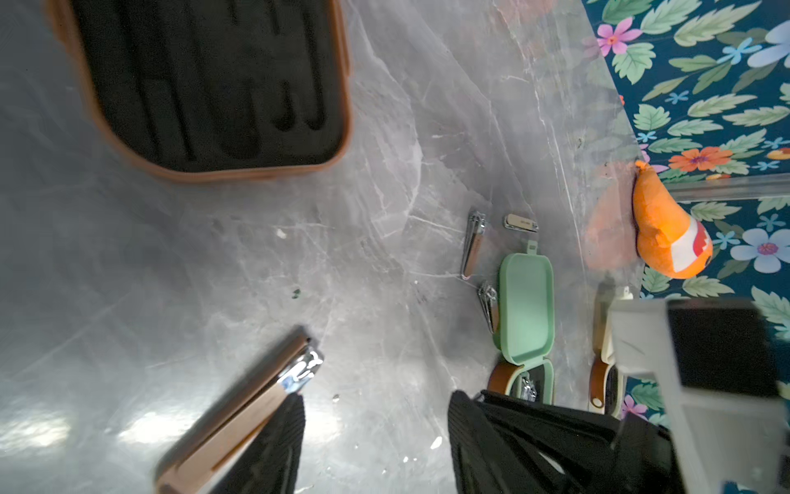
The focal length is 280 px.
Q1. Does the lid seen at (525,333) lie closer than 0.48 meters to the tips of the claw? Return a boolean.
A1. True

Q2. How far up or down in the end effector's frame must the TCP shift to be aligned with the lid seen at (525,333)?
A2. Down 0.136 meters

